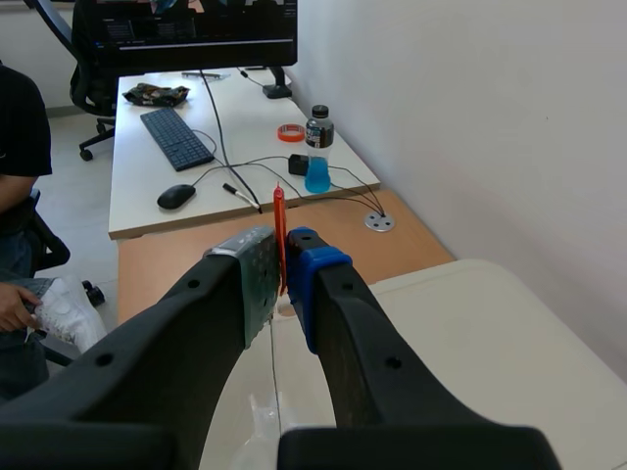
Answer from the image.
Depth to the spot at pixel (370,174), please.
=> About 109.2 centimetres.
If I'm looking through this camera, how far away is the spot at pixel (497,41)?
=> Around 64.7 centimetres.
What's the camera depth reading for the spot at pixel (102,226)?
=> I'd say 194.2 centimetres.
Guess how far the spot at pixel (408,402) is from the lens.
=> That's 5.7 centimetres.
